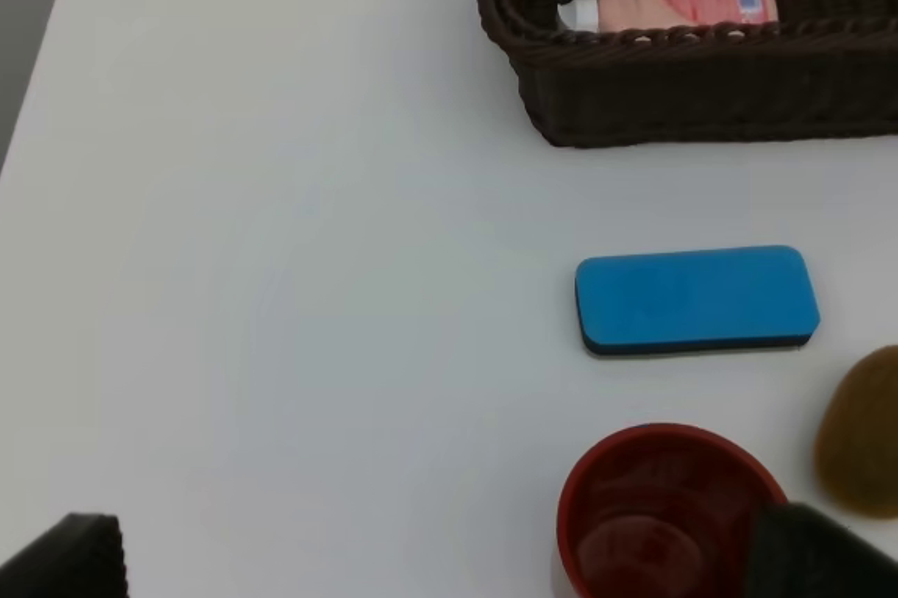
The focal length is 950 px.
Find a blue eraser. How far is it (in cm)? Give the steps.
Pixel: (695, 302)
Opposite edges: (577, 307), (814, 294)
Size in the image = sqrt((814 - 577)^2 + (307 - 294)^2) = 237 px
True size ≈ 11.2 cm
Distance = focal length * true size / size in the image = 950 * 11.2 / 237 = 44.9 cm
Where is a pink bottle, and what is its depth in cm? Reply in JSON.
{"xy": [680, 2], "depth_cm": 51.8}
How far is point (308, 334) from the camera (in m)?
0.480
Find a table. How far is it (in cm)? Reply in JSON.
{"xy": [291, 320], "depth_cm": 48.5}
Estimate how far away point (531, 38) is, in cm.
43.7
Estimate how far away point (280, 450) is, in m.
0.451
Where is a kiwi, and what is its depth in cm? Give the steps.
Pixel: (859, 431)
Opposite edges: (855, 366), (855, 511)
Size in the image = 511 - 366 = 145 px
True size ≈ 6.2 cm
Distance = focal length * true size / size in the image = 950 * 6.2 / 145 = 40.6 cm
